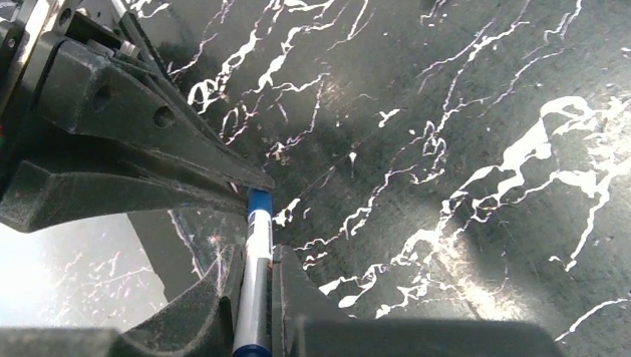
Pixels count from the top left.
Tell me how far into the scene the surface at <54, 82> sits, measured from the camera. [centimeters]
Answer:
11.4 cm
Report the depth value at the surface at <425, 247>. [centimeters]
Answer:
27.4 cm
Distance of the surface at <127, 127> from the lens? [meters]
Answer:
0.141 m
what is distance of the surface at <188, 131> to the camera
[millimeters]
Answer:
166 mm
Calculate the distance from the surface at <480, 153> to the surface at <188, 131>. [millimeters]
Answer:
173 mm
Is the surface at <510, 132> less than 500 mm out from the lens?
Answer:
yes
